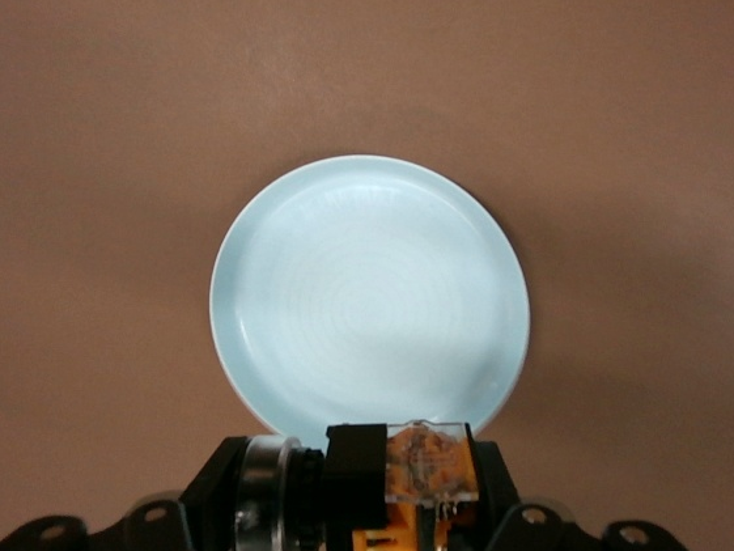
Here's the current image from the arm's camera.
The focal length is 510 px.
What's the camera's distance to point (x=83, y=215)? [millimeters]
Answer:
330
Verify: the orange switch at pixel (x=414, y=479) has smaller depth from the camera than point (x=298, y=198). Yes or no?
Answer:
yes
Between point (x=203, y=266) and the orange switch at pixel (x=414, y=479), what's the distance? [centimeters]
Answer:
23.6
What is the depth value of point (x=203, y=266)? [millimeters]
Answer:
323
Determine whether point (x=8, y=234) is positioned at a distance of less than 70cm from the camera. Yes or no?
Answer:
yes
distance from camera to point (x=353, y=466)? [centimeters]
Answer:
12.8
